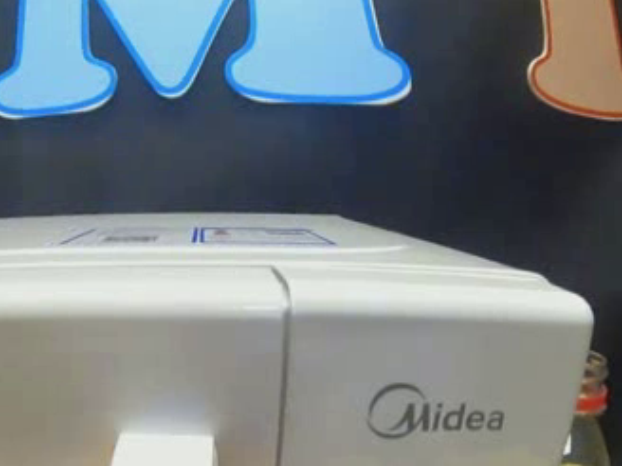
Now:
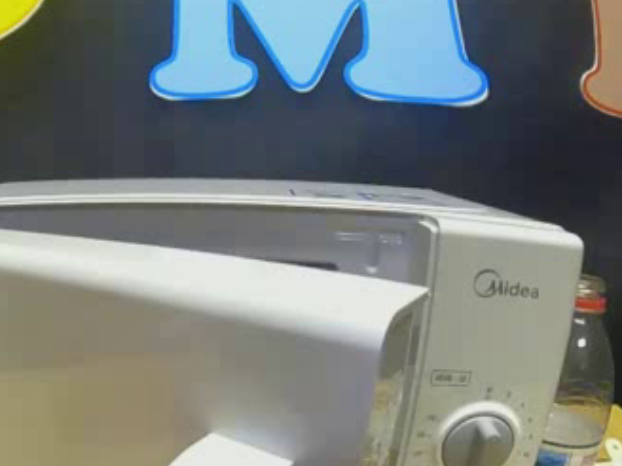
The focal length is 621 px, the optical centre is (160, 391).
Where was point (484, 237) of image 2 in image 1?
[408, 304]
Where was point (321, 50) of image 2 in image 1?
[196, 43]
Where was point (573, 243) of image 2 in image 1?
[596, 304]
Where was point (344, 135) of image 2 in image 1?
[226, 150]
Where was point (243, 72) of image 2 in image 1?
[99, 78]
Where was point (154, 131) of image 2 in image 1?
out of view
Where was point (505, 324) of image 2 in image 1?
out of view
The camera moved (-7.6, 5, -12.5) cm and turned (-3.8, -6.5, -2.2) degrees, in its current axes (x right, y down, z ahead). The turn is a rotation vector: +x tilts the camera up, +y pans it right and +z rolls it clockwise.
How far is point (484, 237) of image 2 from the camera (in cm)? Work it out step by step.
Match in image 1: (408, 304)
Lens distortion: too large to triangulate
Estimated depth ≈ 22.2 cm
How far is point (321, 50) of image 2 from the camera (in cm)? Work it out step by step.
Match in image 1: (196, 43)
Lens distortion: too large to triangulate
Estimated depth ≈ 52.7 cm
